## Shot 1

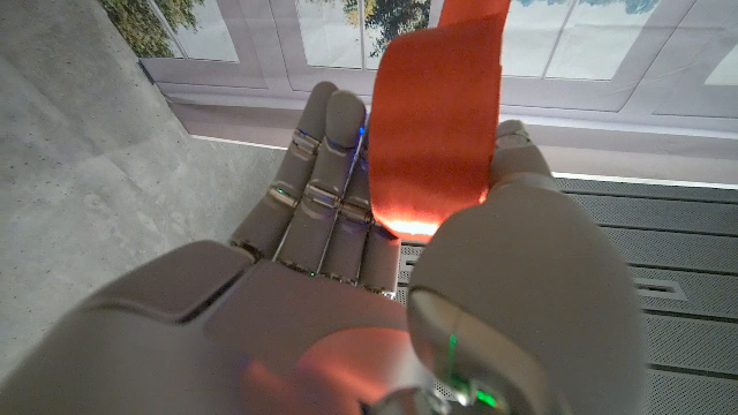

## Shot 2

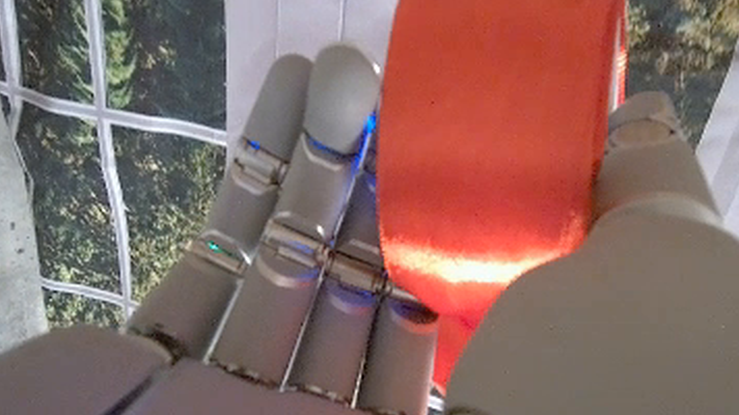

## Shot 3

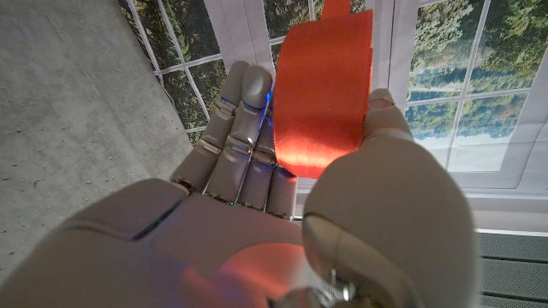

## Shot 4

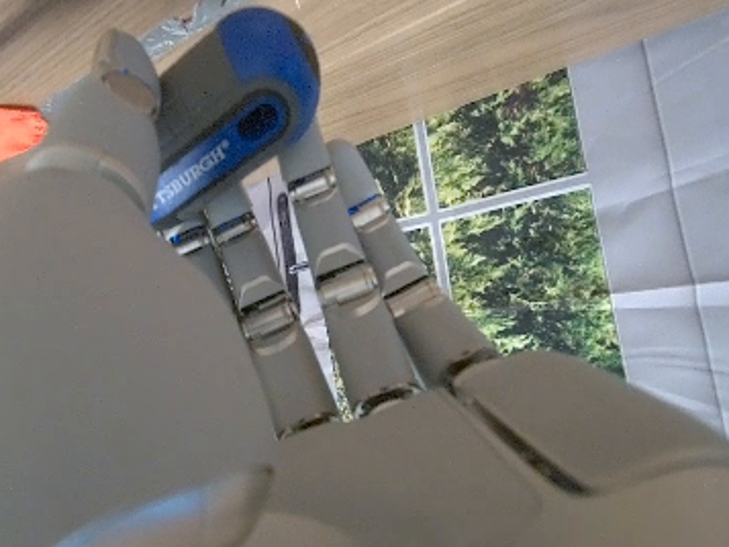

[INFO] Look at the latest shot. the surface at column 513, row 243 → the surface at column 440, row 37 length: 18.4 cm.
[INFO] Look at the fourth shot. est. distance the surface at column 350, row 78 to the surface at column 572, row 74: 20.0 cm.
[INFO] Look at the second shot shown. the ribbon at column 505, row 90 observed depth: 8.3 cm.
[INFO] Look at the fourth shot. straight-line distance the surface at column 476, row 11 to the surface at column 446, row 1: 2.9 cm.
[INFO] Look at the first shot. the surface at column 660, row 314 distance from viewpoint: 110.9 cm.
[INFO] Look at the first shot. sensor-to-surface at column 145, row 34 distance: 52.9 cm.
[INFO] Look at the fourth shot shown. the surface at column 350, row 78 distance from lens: 33.4 cm.
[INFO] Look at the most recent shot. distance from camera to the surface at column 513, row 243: 43.8 cm.
